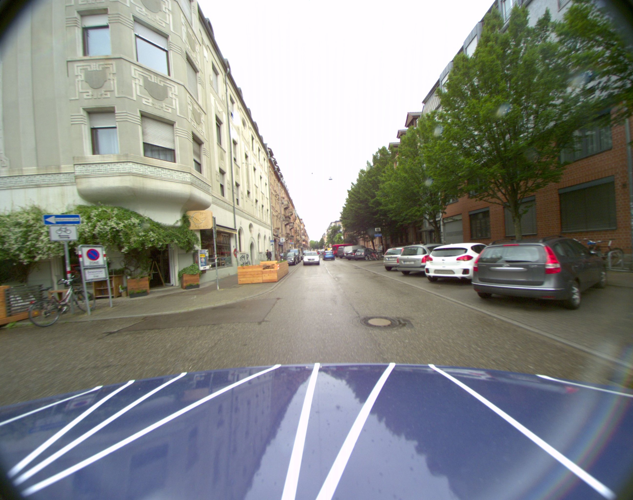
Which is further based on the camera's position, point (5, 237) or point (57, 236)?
point (5, 237)

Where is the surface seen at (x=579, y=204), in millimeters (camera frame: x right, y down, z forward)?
(13716, -2499, 11632)

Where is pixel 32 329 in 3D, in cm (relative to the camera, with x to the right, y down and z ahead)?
(-713, 193, 556)

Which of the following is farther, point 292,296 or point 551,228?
point 551,228

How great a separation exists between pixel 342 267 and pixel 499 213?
41.3 feet

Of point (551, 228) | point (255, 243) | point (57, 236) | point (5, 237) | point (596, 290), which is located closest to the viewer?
point (596, 290)

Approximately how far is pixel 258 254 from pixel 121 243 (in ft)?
51.1

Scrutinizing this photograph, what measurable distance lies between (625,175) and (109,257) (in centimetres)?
2140

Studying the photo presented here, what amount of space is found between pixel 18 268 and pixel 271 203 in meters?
25.1

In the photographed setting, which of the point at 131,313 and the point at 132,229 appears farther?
the point at 132,229

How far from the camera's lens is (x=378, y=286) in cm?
964

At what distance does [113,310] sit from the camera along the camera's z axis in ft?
24.8

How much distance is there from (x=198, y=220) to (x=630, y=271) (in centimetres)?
1589

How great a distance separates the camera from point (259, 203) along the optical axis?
2561cm

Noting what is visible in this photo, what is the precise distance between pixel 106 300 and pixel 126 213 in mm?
3550

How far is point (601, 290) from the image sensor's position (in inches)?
231

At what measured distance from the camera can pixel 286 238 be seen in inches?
1869

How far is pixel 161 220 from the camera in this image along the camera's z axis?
9.52 m

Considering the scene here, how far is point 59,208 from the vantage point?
29.4 feet

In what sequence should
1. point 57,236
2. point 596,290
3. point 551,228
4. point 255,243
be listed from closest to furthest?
point 596,290 → point 57,236 → point 551,228 → point 255,243

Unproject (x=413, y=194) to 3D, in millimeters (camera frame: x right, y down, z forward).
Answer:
(7766, -4693, 18082)

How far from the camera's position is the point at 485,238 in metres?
18.2

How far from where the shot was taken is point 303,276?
47.9 ft
